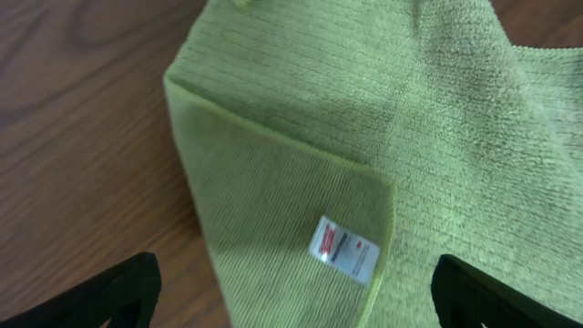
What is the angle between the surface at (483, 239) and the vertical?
87°

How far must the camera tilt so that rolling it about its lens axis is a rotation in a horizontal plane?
13°

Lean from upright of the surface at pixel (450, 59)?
45°

